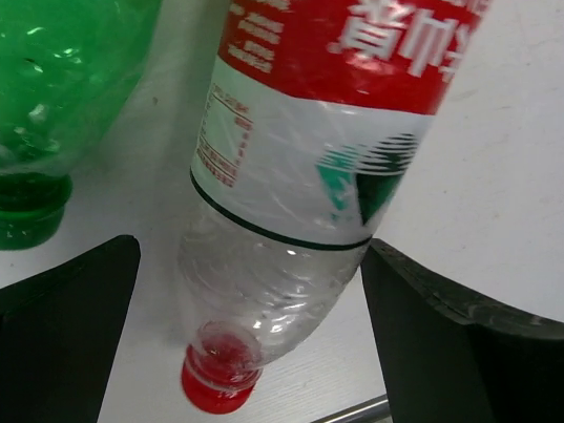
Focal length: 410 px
L/R offset to the green bottle at [44, 25]	1.6in left
